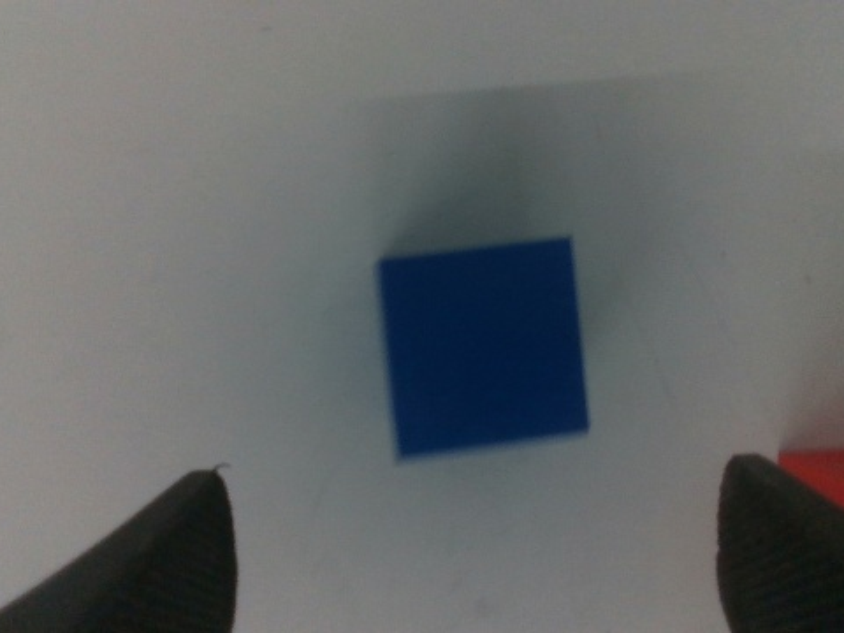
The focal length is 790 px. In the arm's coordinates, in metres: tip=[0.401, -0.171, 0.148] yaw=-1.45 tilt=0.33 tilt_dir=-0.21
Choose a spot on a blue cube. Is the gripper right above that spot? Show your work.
Blue cube: at (480, 345)
Spot straight below the gripper: (435, 412)
Error right in the image: about 0.012 m
Error up in the image: about 0.017 m
Image right, in the arm's axes = (cos(yaw), sin(yaw)) = (cos(-1.45), sin(-1.45)) = (0.121, -0.993)
Image up, in the arm's axes = (-sin(yaw), cos(yaw)) = (0.993, 0.121)
Move = error right * image right + error up * image up = 0.012 * (0.121, -0.993) + 0.017 * (0.993, 0.121) = (0.018, -0.010) m
Goal = tip + move = (0.401, -0.171) + (0.018, -0.010) = (0.419, -0.181) m
Distance to move = sqrt(0.018^2 + (-0.010)^2) = 0.021 m
Lined up (within 0.02 m)? 0.021 >= 0.02, so no
